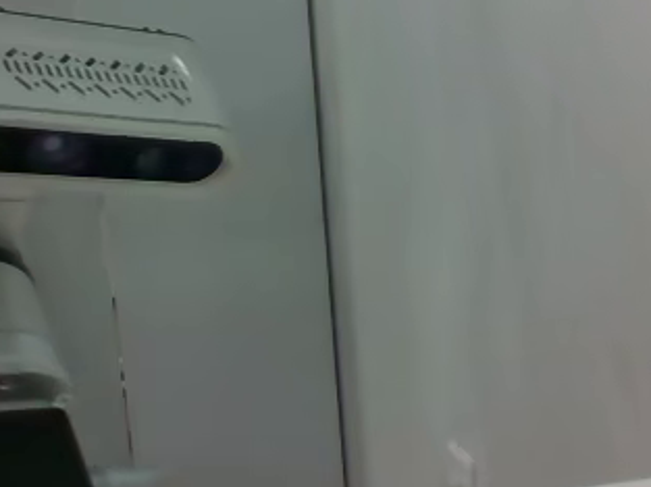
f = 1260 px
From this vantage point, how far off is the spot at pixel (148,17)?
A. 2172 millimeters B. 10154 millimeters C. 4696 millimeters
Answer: A
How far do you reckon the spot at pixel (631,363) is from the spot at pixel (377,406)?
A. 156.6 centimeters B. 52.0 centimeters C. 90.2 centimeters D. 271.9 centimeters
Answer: C
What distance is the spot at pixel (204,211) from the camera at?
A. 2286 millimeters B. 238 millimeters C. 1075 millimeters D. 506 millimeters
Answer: A
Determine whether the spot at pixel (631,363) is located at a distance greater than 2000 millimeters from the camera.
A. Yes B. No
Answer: B
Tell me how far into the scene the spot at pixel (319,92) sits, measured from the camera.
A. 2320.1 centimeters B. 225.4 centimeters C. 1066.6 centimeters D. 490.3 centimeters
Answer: B
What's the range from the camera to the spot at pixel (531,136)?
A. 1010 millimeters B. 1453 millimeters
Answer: B
